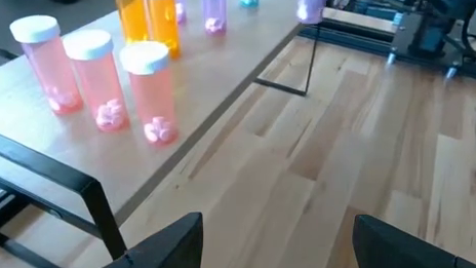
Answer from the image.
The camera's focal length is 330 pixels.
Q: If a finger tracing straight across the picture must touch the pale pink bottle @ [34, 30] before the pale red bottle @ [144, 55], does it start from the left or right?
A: left
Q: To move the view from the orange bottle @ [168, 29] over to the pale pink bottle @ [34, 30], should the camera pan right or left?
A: left
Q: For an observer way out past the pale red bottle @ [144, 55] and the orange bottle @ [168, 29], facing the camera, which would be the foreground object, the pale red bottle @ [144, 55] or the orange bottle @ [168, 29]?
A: the orange bottle
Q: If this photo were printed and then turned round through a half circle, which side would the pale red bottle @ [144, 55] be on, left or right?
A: right
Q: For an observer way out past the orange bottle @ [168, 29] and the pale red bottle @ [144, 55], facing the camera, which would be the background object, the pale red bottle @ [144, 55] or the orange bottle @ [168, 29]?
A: the pale red bottle
